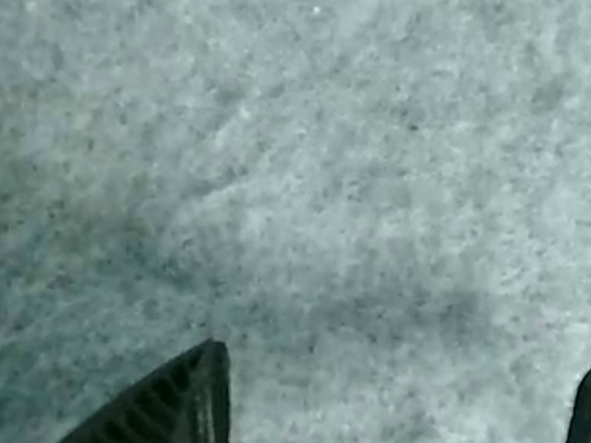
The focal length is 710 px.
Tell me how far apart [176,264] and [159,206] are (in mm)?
12

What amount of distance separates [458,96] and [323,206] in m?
0.035

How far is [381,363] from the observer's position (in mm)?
139

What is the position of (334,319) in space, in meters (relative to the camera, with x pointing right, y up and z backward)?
(0.008, -0.019, -0.138)

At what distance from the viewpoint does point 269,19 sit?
5.43 inches

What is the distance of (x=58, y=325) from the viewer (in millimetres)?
135

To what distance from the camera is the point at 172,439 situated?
0.322ft

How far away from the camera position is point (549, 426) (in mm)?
141

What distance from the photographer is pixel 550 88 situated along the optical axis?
14.1 cm

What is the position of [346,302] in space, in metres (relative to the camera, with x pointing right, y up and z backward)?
(0.010, -0.016, -0.138)

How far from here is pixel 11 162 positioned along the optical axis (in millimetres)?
134

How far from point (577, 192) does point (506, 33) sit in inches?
1.36

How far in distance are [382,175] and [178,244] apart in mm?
42

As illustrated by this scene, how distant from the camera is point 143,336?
0.445ft

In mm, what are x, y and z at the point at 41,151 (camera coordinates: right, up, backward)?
(-48, 13, -135)

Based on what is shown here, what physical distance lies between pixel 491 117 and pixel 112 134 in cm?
7.4

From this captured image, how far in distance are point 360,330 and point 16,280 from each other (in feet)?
0.218

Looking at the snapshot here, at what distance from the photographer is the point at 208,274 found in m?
0.136
